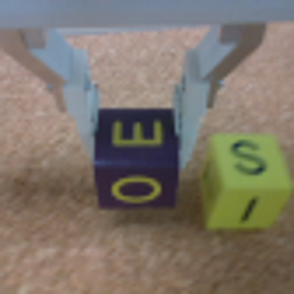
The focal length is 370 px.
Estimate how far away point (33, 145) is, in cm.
21.9
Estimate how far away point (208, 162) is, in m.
0.191
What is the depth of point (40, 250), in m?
0.175
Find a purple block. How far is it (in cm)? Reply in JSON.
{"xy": [138, 152], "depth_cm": 16.2}
